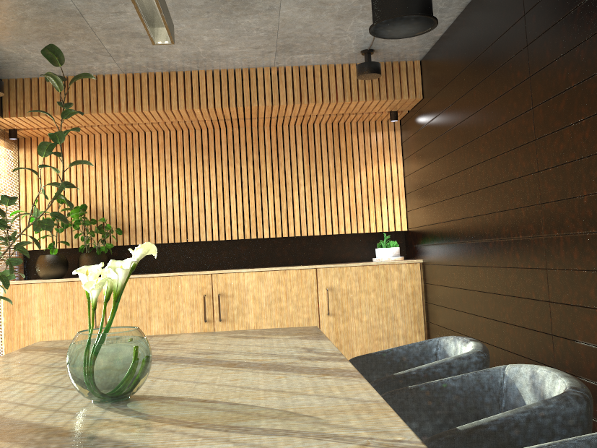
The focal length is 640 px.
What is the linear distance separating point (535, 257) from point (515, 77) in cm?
131

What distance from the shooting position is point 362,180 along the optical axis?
26.9ft

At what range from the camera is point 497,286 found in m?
5.30

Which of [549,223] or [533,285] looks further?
[533,285]

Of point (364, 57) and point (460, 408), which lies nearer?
point (460, 408)

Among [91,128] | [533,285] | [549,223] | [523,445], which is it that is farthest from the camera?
[91,128]

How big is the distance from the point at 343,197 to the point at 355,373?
5959 millimetres

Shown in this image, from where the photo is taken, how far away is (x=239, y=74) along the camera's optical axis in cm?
703

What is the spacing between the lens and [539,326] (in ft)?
15.0

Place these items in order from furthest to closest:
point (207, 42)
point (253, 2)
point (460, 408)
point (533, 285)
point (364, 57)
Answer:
point (364, 57) > point (207, 42) > point (253, 2) > point (533, 285) > point (460, 408)

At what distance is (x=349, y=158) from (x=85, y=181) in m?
3.36

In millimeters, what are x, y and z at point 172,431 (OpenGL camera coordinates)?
(-351, -574, -1780)

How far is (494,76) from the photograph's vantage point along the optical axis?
200 inches

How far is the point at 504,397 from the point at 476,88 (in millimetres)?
3559

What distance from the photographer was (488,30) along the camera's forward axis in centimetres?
516

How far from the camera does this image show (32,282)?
726 centimetres

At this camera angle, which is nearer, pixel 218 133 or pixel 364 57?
pixel 364 57

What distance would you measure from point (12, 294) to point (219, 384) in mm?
5682

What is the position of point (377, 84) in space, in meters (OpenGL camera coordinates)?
(0.88, 1.55, -7.12)

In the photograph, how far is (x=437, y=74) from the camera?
6568mm

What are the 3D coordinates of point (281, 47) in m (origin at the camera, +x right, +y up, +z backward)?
(-0.17, 1.78, -6.41)

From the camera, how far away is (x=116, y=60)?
647 centimetres

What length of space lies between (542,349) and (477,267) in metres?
1.30
